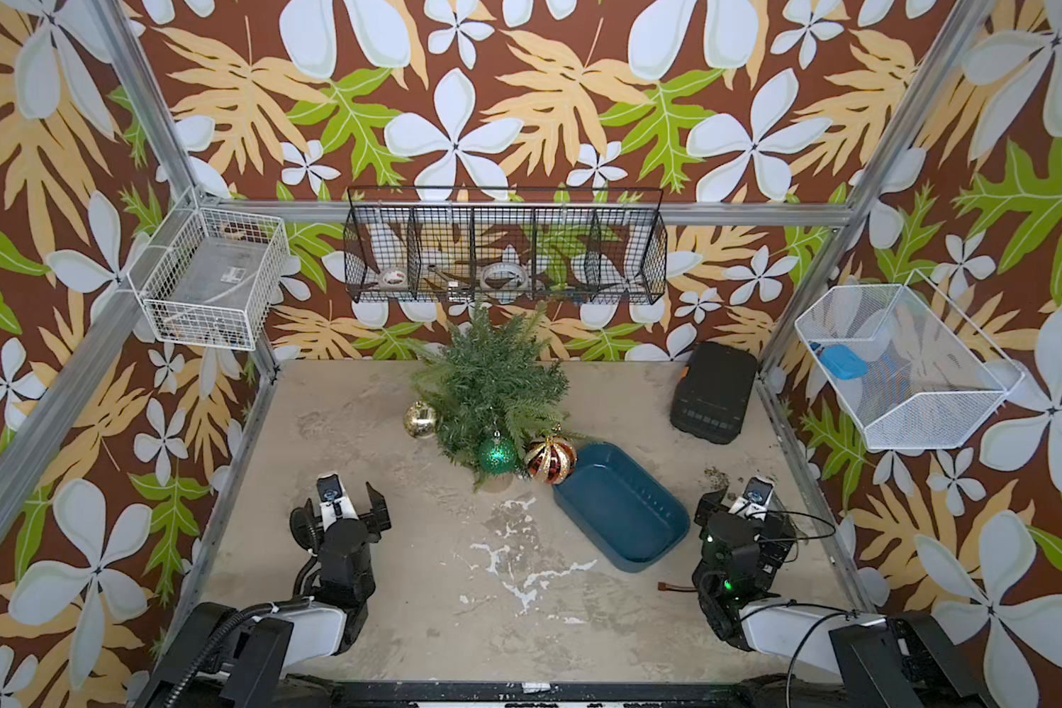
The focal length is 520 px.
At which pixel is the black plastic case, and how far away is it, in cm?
(713, 387), 115.0 cm
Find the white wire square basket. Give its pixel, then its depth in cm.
(213, 277), 87.5 cm
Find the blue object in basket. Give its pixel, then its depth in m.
(842, 361), 0.877 m
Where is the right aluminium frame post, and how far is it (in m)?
(973, 9), 0.716 m
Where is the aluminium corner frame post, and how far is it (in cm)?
(102, 330), 70.7 cm
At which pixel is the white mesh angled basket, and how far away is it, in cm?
(931, 377), 79.5 cm
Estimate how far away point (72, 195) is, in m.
0.680
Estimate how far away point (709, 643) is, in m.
0.847
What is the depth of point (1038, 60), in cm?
64.7
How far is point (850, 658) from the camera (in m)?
0.460
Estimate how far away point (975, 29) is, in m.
0.730
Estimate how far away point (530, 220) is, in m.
0.941
